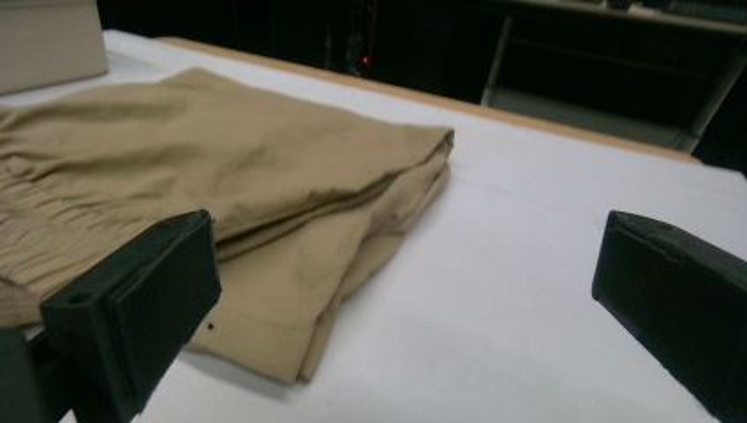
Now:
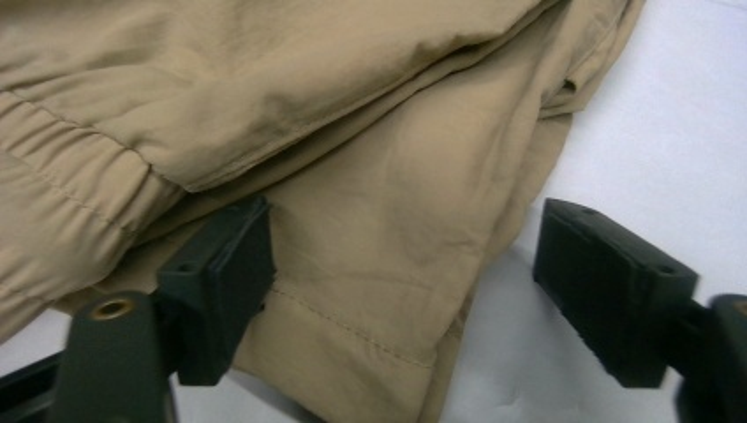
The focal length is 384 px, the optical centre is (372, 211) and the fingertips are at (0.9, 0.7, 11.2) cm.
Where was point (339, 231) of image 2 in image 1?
[266, 281]
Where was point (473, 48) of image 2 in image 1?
[346, 198]
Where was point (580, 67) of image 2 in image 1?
[400, 208]
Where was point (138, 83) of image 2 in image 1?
[155, 208]
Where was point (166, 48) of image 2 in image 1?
[173, 193]
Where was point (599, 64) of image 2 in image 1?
[412, 207]
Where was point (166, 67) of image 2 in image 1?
[172, 202]
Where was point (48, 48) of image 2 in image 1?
[105, 189]
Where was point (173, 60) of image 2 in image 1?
[176, 199]
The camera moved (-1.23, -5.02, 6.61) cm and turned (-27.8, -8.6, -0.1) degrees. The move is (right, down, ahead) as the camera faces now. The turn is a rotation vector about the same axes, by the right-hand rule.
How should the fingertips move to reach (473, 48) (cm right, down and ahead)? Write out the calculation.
Match in image 1: (346, 198)
Lens distortion: small
Without the rotation = (346, 198) rotated by (27.8, 8.6, 0.1) degrees = (406, -9)
Shift in x = 406 - 473 = -67 px
Pixels from centre = 406 - 372 = 34 px
Depth = (focal length * move right - pixels from centre * move ahead) / shift = (384 * (-1.23) - 34 * 6.61) / (-67) = (-472.32 - 224.74) / (-67) = -697.06 / (-67) = 10.4 cm
Right of the camera = (x - centre x) * depth / focal length = (473 - 372) * 10.4 / 384 = 2.7 cm
Down from the camera = (y - centre y) * depth / focal length = (48 - 211) * 10.4 / 384 = -4.4 cm
Offset = (right, down, depth) - fingertips = (2.7, -4.4, 10.4) - (0.9, 0.7, 11.2) = (1.8, -5.1, -0.8) cm
Between the fingers? no
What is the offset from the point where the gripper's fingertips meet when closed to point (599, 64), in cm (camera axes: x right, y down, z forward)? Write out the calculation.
Match in image 1: (412, 207)
Lens distortion: small
Without the rotation = (412, 207) rotated by (27.8, 8.6, 0.1) degrees = (483, 0)
Shift in x = 483 - 599 = -116 px
Pixels from centre = 483 - 372 = 111 px
Depth = (focal length * move right - pixels from centre * move ahead) / shift = (384 * (-1.23) - 111 * 6.61) / (-116) = (-472.32 - 733.71) / (-116) = -1206.03 / (-116) = 10.4 cm
Right of the camera = (x - centre x) * depth / focal length = (599 - 372) * 10.4 / 384 = 6.1 cm
Down from the camera = (y - centre y) * depth / focal length = (64 - 211) * 10.4 / 384 = -4.0 cm
Offset = (right, down, depth) - fingertips = (6.1, -4.0, 10.4) - (0.9, 0.7, 11.2) = (5.2, -4.7, -0.8) cm
Between the fingers? no
